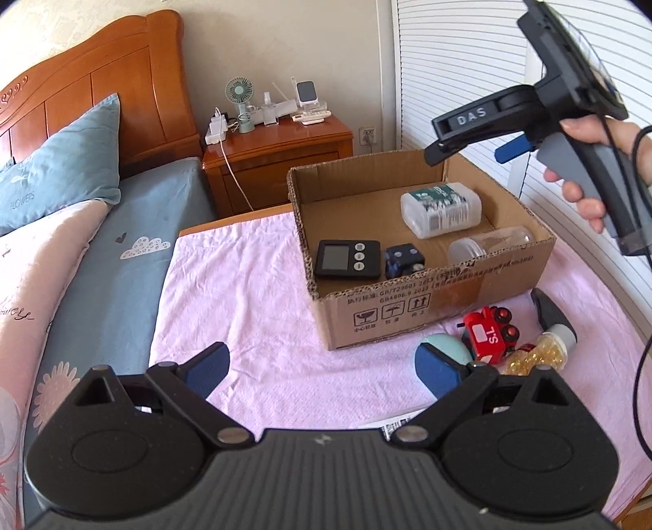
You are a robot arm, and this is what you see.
the spot at pixel <332, 195> camera range: 17.1 inches.
the spot at pixel <344, 398> distance from lens: 9.5 inches.
Distance (the spot at pixel <363, 114>, the spot at pixel <441, 69>): 19.2 inches.
which farther the spot at pixel <472, 434> or the spot at pixel <441, 69>: The spot at pixel <441, 69>.
the spot at pixel <355, 113> depth: 47.6 inches.
less depth (the spot at pixel <242, 513> vs the spot at pixel <363, 114>): The spot at pixel <242, 513>.
range the spot at pixel <472, 434> to the spot at pixel <242, 513>: 2.0 inches.
